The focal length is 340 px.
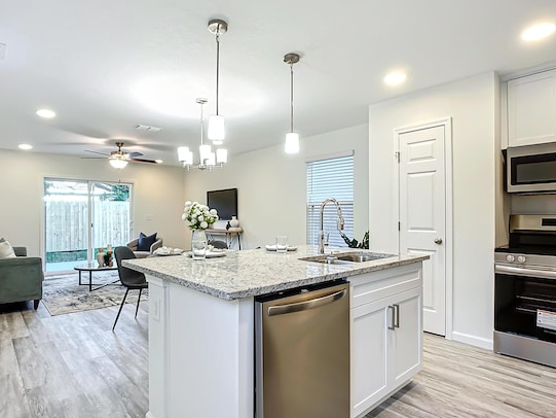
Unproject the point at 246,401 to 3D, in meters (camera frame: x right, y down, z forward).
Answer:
(-0.13, 0.79, 1.40)

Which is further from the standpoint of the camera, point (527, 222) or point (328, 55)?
point (527, 222)

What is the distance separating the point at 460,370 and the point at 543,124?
2194 millimetres

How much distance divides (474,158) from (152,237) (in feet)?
19.6

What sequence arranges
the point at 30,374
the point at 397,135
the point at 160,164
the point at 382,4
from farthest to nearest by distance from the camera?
the point at 160,164
the point at 397,135
the point at 30,374
the point at 382,4

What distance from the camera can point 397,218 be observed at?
3.75m

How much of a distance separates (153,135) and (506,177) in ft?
15.3

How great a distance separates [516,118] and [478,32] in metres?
1.13

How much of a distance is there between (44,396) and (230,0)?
111 inches

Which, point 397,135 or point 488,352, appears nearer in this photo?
point 488,352

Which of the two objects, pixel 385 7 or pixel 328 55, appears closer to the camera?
pixel 385 7

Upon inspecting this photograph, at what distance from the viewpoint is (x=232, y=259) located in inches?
93.5

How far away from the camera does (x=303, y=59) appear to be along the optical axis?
9.18 feet

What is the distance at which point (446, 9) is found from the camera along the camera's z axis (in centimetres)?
216

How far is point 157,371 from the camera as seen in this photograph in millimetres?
1856

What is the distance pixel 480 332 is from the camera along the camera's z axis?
126 inches

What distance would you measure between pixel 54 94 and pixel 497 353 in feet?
16.0

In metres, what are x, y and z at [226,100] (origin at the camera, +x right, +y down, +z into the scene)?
(-0.57, -1.20, 3.74)

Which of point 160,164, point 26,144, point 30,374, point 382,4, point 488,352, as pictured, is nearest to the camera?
point 382,4

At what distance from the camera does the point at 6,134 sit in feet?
16.8

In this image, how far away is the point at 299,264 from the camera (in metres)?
2.14

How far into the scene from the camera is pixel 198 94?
3.55 m

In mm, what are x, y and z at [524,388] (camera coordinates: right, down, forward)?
(1719, 1252, 2456)
